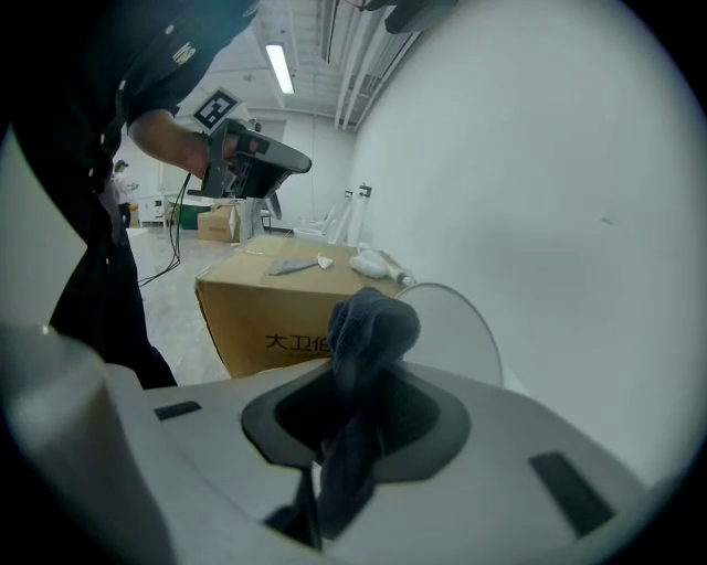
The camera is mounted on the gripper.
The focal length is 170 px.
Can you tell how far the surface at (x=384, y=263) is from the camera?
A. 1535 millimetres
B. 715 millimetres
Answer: B
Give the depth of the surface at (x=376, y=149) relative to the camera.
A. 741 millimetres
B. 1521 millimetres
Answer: B
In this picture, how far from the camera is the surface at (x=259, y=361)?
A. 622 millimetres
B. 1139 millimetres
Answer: A
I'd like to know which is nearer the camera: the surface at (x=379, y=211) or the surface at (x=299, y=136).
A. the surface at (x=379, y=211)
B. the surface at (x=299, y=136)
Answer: A
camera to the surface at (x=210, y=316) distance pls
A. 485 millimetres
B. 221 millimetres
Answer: A
